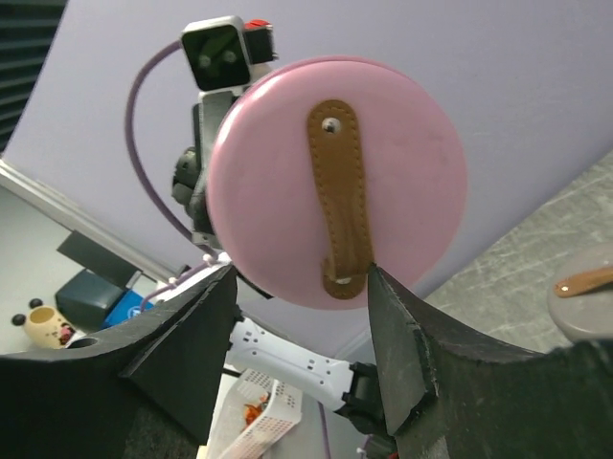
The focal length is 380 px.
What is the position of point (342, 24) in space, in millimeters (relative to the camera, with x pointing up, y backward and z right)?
(328, -604, 46)

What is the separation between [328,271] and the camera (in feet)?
0.489

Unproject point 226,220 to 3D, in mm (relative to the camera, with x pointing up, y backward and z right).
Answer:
(3, -142, -33)

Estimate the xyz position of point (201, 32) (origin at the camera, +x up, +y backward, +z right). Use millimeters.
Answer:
(128, -245, -73)

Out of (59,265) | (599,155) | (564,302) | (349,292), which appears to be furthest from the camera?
(59,265)

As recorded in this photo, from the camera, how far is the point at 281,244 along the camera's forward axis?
146mm

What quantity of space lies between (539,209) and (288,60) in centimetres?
51.8

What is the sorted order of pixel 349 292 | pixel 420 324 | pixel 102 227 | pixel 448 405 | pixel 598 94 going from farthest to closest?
pixel 102 227
pixel 598 94
pixel 349 292
pixel 420 324
pixel 448 405

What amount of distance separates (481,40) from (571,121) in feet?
0.696

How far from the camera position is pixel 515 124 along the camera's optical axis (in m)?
0.647

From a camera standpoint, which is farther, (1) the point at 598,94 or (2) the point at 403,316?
(1) the point at 598,94

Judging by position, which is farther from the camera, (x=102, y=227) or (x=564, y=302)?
(x=102, y=227)

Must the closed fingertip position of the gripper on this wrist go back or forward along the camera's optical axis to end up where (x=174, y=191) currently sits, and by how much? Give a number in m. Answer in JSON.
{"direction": "forward", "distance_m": 0.184}

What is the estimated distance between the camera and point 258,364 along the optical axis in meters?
0.555

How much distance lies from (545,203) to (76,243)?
107.9cm

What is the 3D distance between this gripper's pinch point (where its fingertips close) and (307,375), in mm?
453

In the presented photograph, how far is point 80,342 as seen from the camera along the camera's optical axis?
77mm

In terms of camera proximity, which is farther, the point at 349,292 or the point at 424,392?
the point at 349,292

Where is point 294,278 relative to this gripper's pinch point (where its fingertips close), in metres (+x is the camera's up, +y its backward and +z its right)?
(-0.002, -0.004, -0.002)

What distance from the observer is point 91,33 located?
2.169ft

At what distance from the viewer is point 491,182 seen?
700 millimetres

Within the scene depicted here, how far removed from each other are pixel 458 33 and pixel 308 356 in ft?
1.827

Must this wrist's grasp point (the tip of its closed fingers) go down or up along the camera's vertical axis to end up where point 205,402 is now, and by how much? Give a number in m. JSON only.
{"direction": "down", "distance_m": 0.032}

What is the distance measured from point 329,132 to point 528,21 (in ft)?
2.045

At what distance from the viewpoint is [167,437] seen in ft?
0.272

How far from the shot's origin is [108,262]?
3.193 ft

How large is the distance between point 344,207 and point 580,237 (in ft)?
1.929
